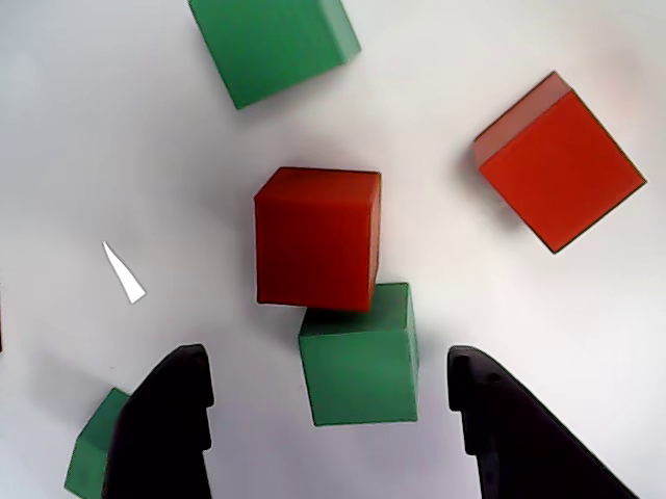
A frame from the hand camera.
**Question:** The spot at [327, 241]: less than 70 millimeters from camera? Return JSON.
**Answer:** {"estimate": false}

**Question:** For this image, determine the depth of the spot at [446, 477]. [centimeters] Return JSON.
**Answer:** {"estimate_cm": 14.4}

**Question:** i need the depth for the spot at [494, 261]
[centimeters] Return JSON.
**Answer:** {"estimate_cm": 11.9}

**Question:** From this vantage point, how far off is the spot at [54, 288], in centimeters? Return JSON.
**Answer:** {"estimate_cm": 12.4}

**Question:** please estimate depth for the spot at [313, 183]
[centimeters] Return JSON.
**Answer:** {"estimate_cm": 10.2}

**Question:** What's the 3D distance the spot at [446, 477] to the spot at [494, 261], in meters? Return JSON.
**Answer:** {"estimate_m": 0.066}

